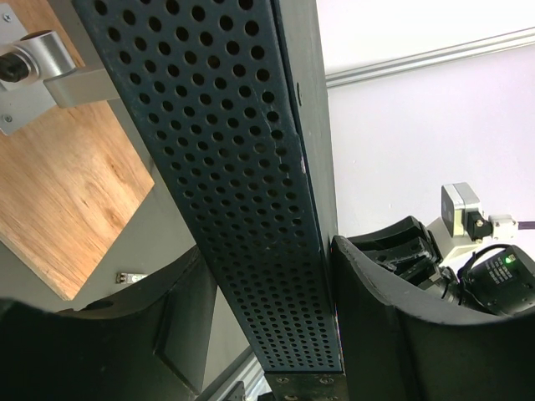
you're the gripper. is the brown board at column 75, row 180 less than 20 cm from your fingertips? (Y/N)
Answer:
N
